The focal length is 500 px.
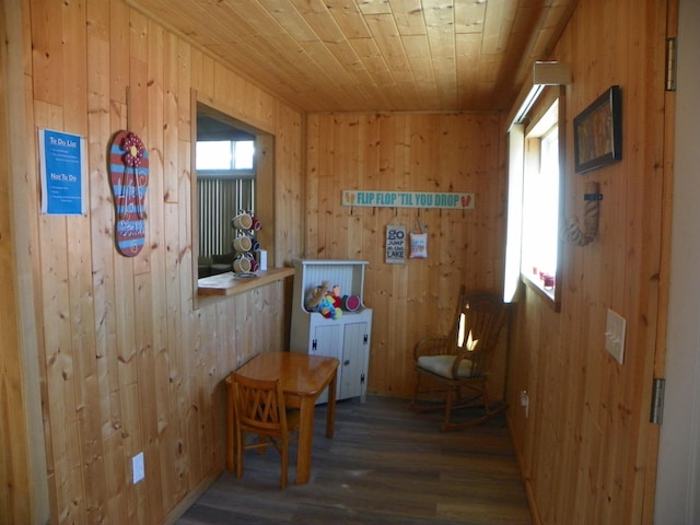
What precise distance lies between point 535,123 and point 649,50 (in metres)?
1.75

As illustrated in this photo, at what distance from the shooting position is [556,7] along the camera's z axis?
2045 millimetres

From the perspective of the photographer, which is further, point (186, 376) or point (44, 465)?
point (186, 376)

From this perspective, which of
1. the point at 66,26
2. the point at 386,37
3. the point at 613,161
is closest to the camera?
the point at 613,161

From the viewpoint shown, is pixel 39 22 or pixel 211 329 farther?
pixel 211 329

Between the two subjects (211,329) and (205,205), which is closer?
(211,329)

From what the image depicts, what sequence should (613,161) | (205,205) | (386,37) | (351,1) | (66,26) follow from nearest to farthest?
(613,161) < (66,26) < (351,1) < (386,37) < (205,205)

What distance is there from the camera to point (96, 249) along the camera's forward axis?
6.26 feet

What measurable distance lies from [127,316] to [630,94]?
1.97 metres

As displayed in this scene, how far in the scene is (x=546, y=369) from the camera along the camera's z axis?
2486 mm

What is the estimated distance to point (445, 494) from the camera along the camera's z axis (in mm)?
2846

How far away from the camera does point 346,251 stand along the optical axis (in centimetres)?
437

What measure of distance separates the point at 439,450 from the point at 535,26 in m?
2.59

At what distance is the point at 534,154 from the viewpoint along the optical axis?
344 cm

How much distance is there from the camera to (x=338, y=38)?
98.8 inches

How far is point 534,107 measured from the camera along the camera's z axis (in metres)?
2.93

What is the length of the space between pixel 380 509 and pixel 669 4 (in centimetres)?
253

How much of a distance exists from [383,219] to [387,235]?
0.15 meters

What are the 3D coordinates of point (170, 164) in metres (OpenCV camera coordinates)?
(-0.87, -0.47, 2.43)

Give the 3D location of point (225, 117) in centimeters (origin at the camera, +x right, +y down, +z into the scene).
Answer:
(-75, -87, 302)

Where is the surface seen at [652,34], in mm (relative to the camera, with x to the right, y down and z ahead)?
(739, -557, 1229)

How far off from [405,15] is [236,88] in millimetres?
1275

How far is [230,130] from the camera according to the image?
7.11 metres
